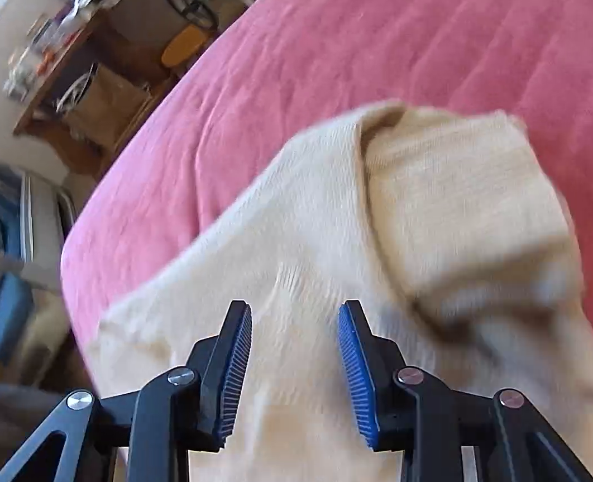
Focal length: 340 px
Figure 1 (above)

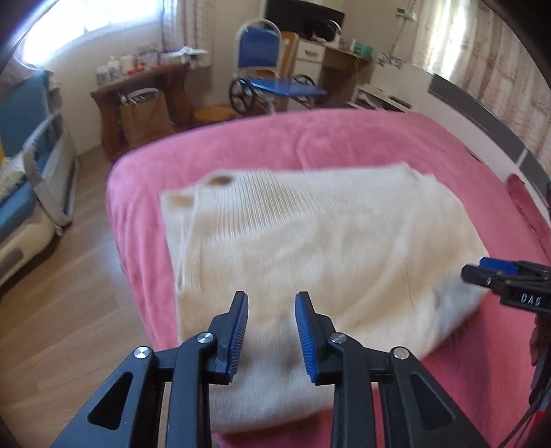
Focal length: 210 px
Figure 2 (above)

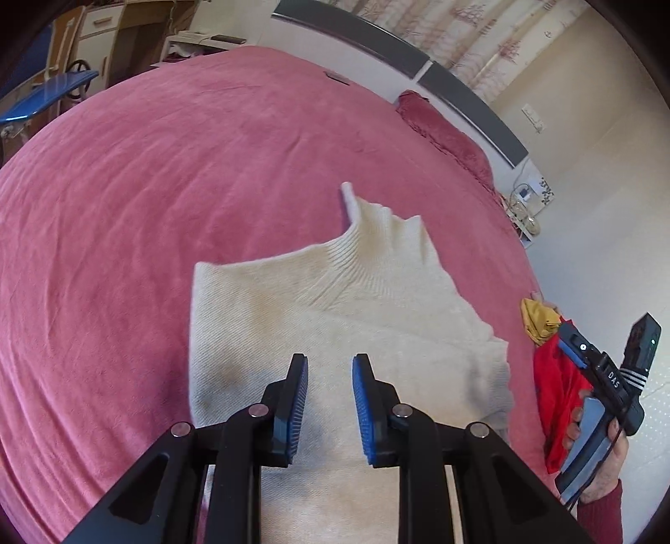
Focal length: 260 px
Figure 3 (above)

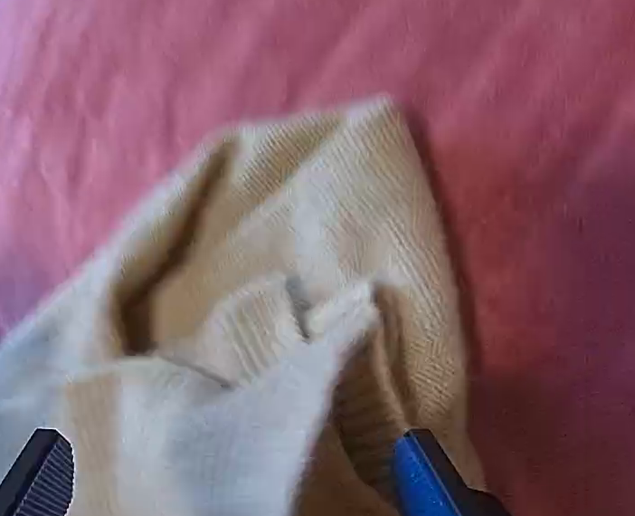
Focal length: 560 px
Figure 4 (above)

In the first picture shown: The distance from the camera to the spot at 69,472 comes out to 4.4 centimeters.
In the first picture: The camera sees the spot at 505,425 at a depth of 5.7 centimeters.
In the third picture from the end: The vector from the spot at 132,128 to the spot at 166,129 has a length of 19.3 centimeters.
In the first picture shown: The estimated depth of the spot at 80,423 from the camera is 5.7 centimeters.
